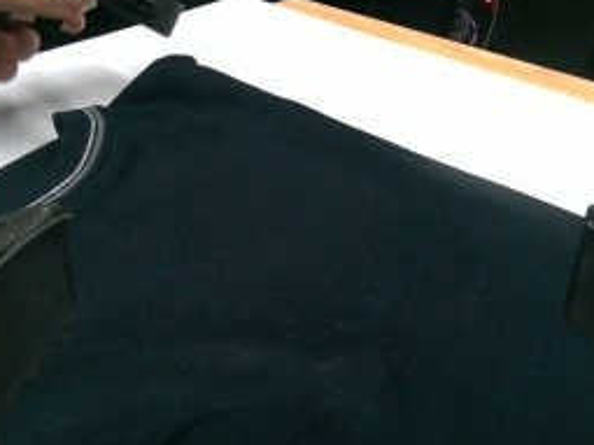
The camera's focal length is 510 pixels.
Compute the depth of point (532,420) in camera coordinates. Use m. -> 0.186m.
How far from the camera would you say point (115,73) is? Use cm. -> 41.2cm.
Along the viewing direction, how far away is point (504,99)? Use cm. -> 40.5cm.
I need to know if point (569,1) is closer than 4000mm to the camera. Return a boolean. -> True
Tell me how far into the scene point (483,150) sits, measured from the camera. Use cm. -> 34.1cm.
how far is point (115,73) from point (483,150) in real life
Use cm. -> 29.4cm.
